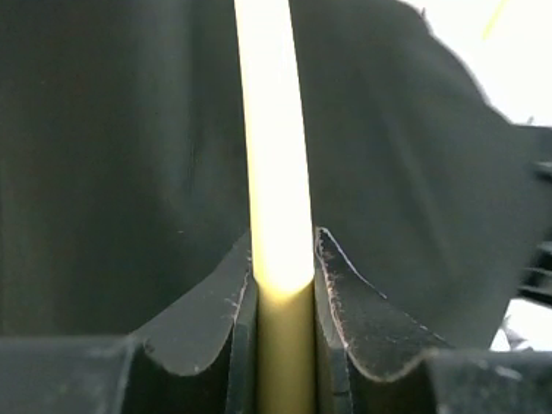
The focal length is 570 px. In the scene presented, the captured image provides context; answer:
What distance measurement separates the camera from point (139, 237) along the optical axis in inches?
7.11

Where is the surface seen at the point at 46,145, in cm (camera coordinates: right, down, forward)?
(-8.1, -2.2, 20.2)

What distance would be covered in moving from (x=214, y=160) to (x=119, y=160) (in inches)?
1.23

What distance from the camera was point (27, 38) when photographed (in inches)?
8.36

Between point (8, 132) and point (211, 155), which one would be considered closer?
point (211, 155)

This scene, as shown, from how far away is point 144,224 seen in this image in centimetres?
18.0

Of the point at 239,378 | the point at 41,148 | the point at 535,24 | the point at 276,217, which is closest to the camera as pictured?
the point at 239,378

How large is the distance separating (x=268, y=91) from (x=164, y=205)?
80 millimetres

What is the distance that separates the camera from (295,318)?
10.2 centimetres

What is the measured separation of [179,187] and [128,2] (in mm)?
71

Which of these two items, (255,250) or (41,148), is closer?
(255,250)

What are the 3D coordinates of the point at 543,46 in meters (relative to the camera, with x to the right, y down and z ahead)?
(0.386, -0.232, 0.802)

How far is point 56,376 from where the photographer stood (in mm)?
34

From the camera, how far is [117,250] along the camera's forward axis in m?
0.184

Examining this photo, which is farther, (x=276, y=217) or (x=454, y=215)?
(x=454, y=215)

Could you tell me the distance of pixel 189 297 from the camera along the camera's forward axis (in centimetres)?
9.9

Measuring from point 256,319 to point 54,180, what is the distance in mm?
123

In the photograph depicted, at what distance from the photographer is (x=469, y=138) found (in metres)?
0.215

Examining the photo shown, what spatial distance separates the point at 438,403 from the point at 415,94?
201 millimetres

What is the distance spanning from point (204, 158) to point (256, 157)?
0.081 metres

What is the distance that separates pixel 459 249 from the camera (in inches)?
8.37

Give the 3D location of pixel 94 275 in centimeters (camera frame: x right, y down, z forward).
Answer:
(-5.8, 2.2, 18.6)

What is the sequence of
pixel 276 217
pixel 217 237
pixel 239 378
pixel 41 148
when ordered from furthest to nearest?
1. pixel 41 148
2. pixel 217 237
3. pixel 276 217
4. pixel 239 378
